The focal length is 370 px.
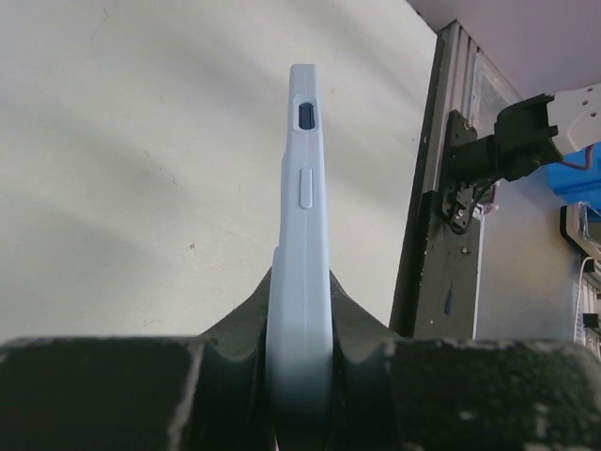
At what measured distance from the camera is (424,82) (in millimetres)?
579

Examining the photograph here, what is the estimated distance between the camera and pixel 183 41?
347 mm

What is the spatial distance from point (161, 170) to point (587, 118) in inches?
17.86

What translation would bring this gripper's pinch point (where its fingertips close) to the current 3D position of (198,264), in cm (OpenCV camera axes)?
(-8.8, 1.3, 16.5)

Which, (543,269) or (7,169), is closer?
(7,169)

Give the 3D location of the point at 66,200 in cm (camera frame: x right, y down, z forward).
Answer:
(-17.4, -2.0, 26.6)

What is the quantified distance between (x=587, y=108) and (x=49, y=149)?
0.528 meters

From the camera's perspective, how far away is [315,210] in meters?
0.096

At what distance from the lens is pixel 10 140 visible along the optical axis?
0.834 ft

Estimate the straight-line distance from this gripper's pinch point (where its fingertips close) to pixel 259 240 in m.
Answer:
0.208

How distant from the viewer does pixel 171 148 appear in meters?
0.320

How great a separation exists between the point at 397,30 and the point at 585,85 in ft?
1.475

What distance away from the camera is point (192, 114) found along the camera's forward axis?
0.338 metres

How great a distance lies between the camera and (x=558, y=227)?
76.4 centimetres

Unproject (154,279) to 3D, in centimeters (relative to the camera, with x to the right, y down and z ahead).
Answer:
(-11.9, 4.1, 29.2)

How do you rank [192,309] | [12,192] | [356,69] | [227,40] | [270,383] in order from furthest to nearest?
[356,69] > [227,40] > [192,309] > [12,192] > [270,383]

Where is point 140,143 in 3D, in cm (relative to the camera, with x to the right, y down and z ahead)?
(-13.7, -7.1, 30.6)

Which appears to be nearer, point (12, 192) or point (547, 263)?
point (12, 192)

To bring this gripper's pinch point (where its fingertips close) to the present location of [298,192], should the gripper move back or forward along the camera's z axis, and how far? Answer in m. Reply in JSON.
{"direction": "back", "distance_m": 0.049}

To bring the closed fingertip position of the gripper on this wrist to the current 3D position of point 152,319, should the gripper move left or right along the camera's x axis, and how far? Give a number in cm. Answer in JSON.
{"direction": "left", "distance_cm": 11.6}

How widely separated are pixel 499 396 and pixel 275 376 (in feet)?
0.153

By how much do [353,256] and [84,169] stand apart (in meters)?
0.276

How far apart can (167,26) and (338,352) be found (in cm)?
36.9

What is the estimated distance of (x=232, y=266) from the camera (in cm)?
33.2

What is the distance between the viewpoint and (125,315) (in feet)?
0.900

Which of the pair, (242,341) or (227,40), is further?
(227,40)

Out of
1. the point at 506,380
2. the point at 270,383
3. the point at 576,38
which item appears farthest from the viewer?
the point at 576,38
